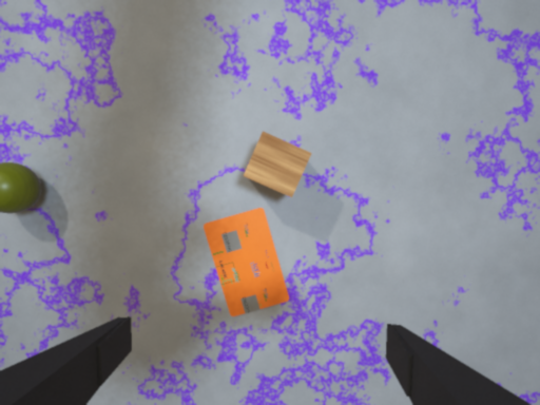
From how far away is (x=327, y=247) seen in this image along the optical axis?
0.945 feet

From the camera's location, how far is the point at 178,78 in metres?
0.27

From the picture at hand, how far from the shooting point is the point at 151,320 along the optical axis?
11.40 inches

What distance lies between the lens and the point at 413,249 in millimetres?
290

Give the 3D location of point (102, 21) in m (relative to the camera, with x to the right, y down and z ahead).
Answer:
(-0.136, -0.147, 0.269)

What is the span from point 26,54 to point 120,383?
0.950 feet

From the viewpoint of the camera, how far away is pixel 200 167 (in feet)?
0.92

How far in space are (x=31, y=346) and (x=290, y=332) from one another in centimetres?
22.7

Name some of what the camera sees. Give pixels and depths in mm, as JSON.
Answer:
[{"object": "card", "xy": [246, 262], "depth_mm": 287}, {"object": "ball", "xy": [18, 188], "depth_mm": 246}, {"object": "block", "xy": [277, 164], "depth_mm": 237}]

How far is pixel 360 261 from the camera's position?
290mm

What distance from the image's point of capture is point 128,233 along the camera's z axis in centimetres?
28.3

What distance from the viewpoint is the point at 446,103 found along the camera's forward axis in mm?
280

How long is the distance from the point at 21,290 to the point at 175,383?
15.6 cm

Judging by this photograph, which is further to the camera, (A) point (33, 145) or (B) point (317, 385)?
(B) point (317, 385)

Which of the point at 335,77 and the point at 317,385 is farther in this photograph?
the point at 317,385

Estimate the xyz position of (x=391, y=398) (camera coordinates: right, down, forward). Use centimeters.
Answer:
(11.1, 17.8, 30.1)

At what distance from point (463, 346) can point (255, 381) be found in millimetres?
190

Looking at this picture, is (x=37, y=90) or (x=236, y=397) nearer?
(x=37, y=90)
